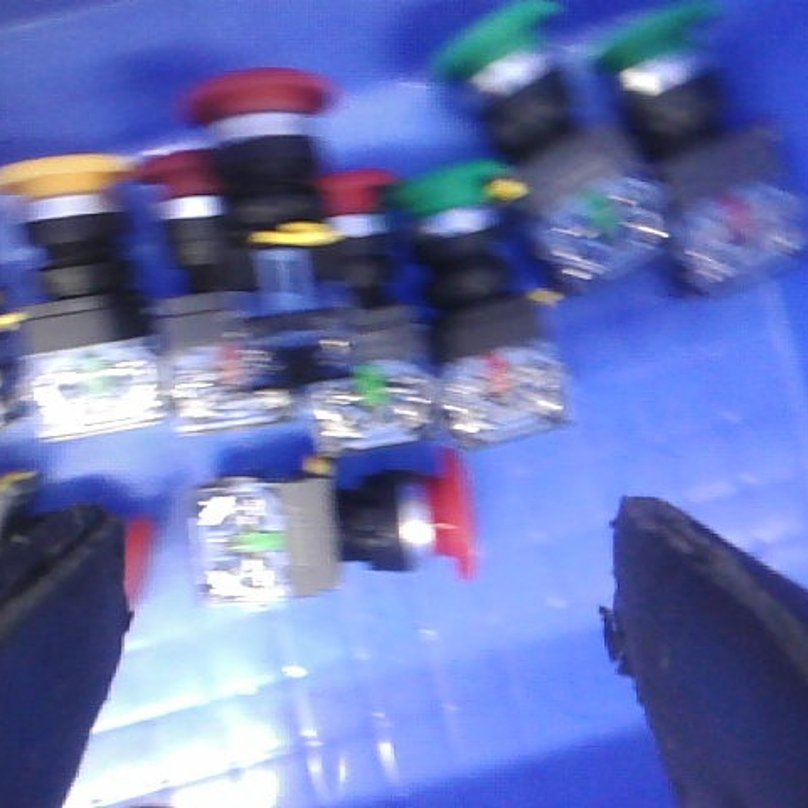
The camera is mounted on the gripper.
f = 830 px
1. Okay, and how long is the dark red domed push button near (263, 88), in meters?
about 0.036 m
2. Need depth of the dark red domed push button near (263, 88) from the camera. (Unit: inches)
about 7.9 in
